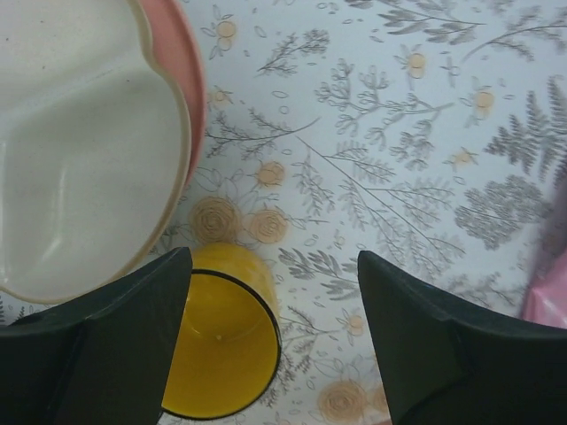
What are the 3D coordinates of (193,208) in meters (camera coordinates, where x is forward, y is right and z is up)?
(0.263, -0.063, 0.005)

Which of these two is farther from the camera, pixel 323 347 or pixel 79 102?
pixel 323 347

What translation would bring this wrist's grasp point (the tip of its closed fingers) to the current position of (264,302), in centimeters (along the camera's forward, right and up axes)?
(3.6, -0.5, -2.8)

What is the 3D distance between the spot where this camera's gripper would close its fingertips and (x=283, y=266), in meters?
0.122

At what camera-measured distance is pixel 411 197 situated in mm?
263

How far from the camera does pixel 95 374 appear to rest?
7.4cm

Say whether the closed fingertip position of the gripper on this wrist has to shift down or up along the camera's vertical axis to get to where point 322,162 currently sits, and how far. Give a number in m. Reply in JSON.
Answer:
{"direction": "up", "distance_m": 0.058}

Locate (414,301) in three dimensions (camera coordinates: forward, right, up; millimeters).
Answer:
(90, 36, -22)

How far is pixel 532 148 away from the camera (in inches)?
10.20

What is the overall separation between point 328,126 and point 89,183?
0.166 m

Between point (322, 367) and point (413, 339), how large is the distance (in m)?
0.211

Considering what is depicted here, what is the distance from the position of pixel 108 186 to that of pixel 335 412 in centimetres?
24.8

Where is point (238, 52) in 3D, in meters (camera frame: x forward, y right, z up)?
(0.248, -0.027, 0.117)

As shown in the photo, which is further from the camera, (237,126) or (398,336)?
(237,126)

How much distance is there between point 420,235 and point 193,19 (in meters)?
0.231

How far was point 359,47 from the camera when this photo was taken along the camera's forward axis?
0.815ft

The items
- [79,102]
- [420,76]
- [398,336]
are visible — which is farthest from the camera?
[420,76]

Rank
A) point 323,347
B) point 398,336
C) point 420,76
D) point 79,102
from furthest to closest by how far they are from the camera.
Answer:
1. point 323,347
2. point 420,76
3. point 79,102
4. point 398,336

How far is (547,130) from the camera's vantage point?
0.257 metres

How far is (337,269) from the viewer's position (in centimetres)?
27.0

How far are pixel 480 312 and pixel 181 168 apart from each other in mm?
151

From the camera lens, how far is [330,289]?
0.894 ft

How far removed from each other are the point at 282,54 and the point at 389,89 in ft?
0.269

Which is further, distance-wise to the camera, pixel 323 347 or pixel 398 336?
pixel 323 347

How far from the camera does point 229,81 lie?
0.251 meters

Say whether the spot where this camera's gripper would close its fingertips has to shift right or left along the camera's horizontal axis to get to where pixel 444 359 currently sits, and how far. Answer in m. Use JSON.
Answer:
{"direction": "right", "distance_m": 0.037}

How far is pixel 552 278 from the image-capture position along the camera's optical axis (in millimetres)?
255
